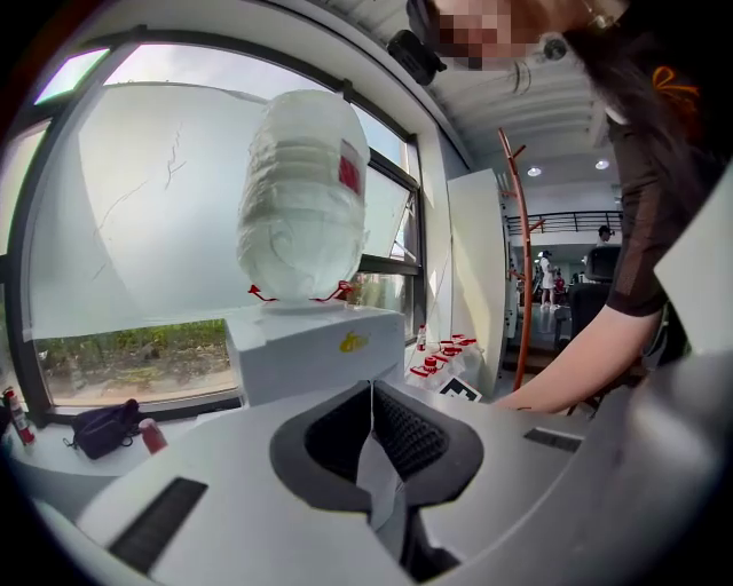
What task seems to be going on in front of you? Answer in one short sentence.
A person seems to be using a hand-held gripper near a water dispenser, but the exact task isn't clear.
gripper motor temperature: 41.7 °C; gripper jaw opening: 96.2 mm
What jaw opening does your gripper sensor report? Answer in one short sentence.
My gripper sensor reports a jaw opening of 96.2 mm.
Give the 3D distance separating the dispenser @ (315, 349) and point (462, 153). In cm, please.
roughly 280.4 centimetres
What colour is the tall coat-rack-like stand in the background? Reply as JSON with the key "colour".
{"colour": "reddish-brown"}
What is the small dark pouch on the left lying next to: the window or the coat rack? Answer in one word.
Window
